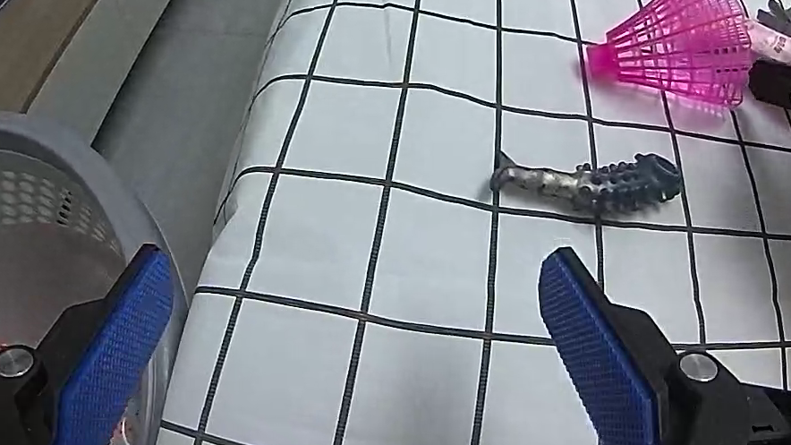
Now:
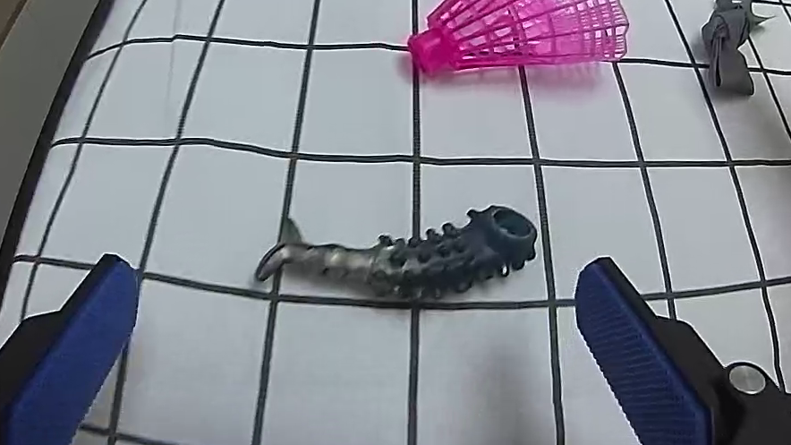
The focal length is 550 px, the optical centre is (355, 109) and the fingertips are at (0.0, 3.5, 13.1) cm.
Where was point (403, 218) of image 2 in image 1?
[585, 158]
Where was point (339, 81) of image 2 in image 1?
[525, 57]
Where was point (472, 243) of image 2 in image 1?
[644, 173]
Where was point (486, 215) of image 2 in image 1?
[649, 157]
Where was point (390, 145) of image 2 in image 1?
[570, 107]
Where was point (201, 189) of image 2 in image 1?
[431, 123]
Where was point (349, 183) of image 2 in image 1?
[543, 131]
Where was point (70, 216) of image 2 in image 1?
[307, 136]
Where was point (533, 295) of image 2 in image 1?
[677, 221]
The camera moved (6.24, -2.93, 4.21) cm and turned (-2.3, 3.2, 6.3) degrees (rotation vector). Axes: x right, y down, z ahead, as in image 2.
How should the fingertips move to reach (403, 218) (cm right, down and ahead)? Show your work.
Match in image 1: (585, 158)
Lens distortion: too large to triangulate
Depth ≈ 15.5 cm
Right of the camera = (x − centre x) × depth ÷ focal length = (403 − 355) × 15.5 ÷ 550 = 1.4 cm
Down from the camera = (y − centre y) × depth ÷ focal length = (218 − 109) × 15.5 ÷ 550 = 3.1 cm
From the fingertips = (right, down, depth) − fingertips = (1.4, 3.1, 15.5) − (0.0, 3.5, 13.1) = (1.4, -0.4, 2.4) cm
If I closed now, would that point be between the fingertips? no
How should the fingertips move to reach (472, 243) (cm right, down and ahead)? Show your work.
Match in image 1: (644, 173)
Lens distortion: too large to triangulate
Depth ≈ 13.7 cm
Right of the camera = (x − centre x) × depth ÷ focal length = (472 − 355) × 13.7 ÷ 550 = 2.9 cm
Down from the camera = (y − centre y) × depth ÷ focal length = (243 − 109) × 13.7 ÷ 550 = 3.3 cm
From the fingertips = (right, down, depth) − fingertips = (2.9, 3.3, 13.7) − (0.0, 3.5, 13.1) = (2.9, -0.2, 0.6) cm
If I closed now, would that point be between the fingertips? maybe
